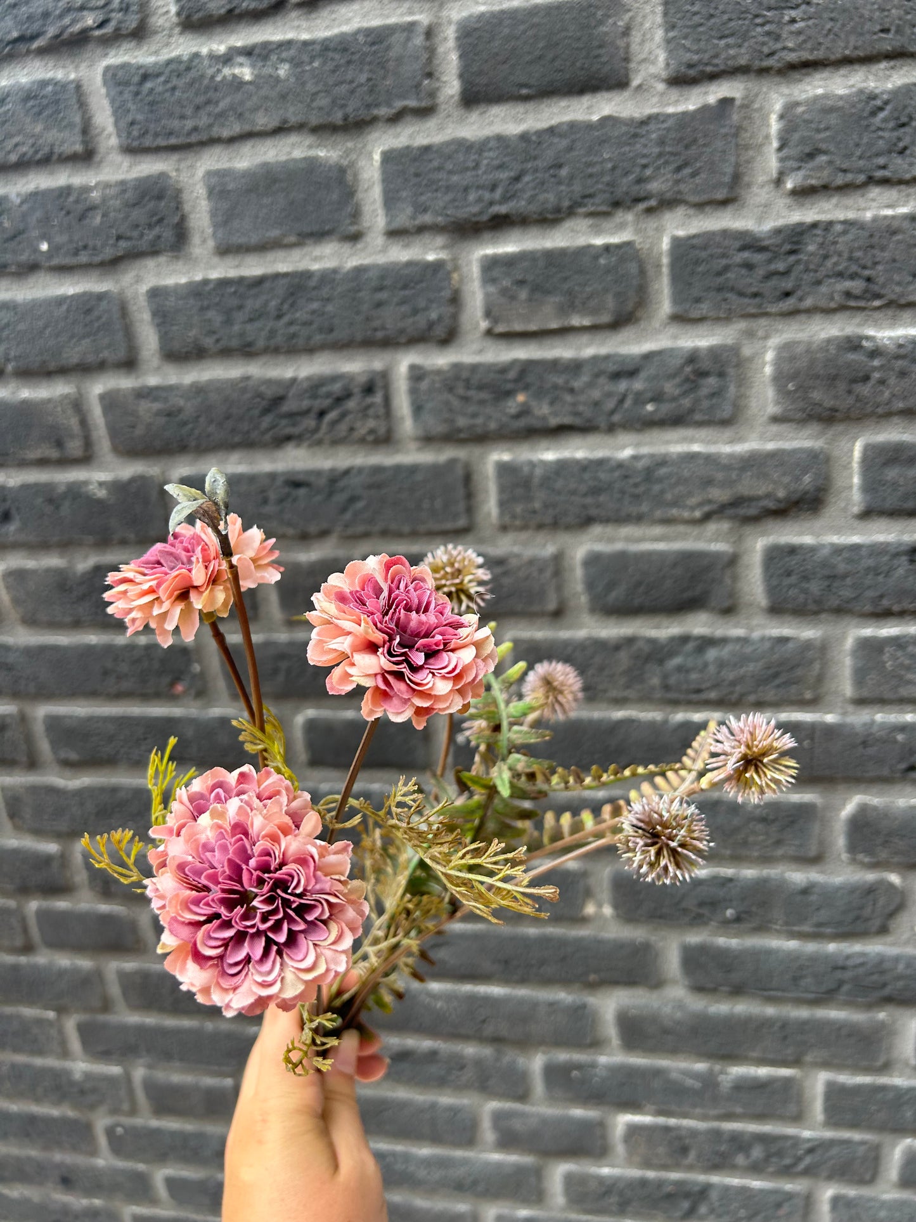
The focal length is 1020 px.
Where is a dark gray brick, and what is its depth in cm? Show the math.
Location: (562, 169)
Edges: (383, 191), (733, 149)
Size in pixels = sqrt((733 - 383)**2 + (191 - 149)**2) = 353 px
Physical size ~ 17.9 cm
Distance = focal length * physical size / size in pixels = 1020 * 17.9 / 353 = 51.7 cm
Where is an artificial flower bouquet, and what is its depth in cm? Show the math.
Location: (425, 836)
Edges: (88, 836), (782, 787)
Size in pixels = sqrt((782 - 88)**2 + (836 - 787)**2) = 696 px
Physical size ~ 25.8 cm
Distance = focal length * physical size / size in pixels = 1020 * 25.8 / 696 = 37.8 cm
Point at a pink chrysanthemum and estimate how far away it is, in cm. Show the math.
Location: (251, 892)
Edges: (213, 770), (288, 1007)
Size in pixels = sqrt((288 - 213)**2 + (1007 - 770)**2) = 249 px
Physical size ~ 8.2 cm
Distance = focal length * physical size / size in pixels = 1020 * 8.2 / 249 = 33.6 cm
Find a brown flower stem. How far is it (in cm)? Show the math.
Location: (353, 775)
Edges: (328, 842), (375, 718)
Size in pixels = sqrt((375 - 328)**2 + (842 - 718)**2) = 133 px
Physical size ~ 4.9 cm
Distance = focal length * physical size / size in pixels = 1020 * 4.9 / 133 = 37.6 cm
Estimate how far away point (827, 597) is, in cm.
55.3
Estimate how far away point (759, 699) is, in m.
0.57
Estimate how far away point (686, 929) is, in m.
0.63
